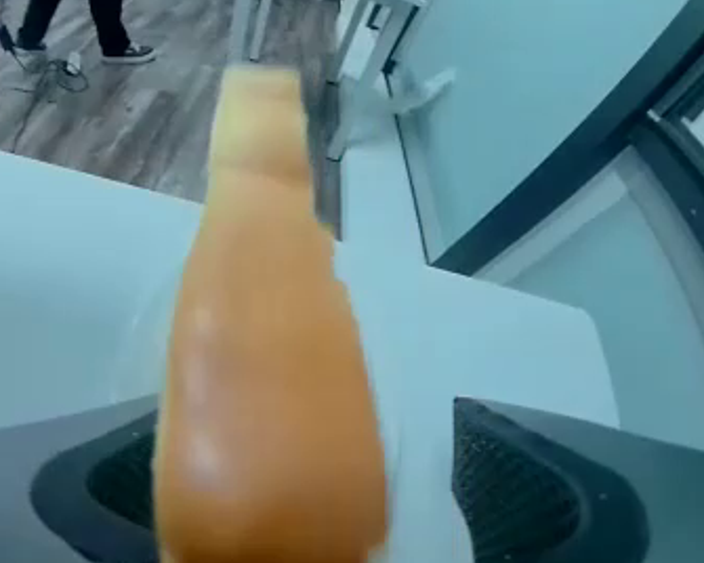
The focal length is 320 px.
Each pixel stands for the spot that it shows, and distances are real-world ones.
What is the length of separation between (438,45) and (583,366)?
5.610 ft

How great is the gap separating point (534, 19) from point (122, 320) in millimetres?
1307

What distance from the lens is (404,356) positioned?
7.28 inches

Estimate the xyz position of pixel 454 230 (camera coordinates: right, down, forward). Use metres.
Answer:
(0.382, -0.186, 1.145)

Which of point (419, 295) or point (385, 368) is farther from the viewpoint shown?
point (419, 295)

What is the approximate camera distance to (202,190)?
41.75 inches

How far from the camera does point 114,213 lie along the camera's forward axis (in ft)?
0.49

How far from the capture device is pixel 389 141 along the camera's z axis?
4.898 feet

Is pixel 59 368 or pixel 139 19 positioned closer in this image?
pixel 59 368

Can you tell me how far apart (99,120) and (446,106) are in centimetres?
151.6

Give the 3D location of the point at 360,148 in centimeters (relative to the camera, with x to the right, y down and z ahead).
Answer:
(4.5, -60.8, 137.6)

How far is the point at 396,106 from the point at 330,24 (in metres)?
1.53

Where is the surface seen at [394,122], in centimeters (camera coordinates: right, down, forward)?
(24.1, -85.7, 160.1)

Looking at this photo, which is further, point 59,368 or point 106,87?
point 106,87

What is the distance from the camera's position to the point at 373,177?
130.9cm

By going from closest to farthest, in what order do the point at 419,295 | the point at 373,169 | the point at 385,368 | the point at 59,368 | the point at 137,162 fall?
the point at 59,368 → the point at 385,368 → the point at 419,295 → the point at 137,162 → the point at 373,169

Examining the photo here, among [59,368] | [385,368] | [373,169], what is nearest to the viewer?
[59,368]

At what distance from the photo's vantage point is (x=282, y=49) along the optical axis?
5.655ft

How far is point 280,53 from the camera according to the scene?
5.513ft

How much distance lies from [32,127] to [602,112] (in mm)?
1887

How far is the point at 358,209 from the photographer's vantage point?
119.0cm

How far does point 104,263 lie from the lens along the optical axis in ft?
0.45

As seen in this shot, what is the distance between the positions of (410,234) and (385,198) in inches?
7.29
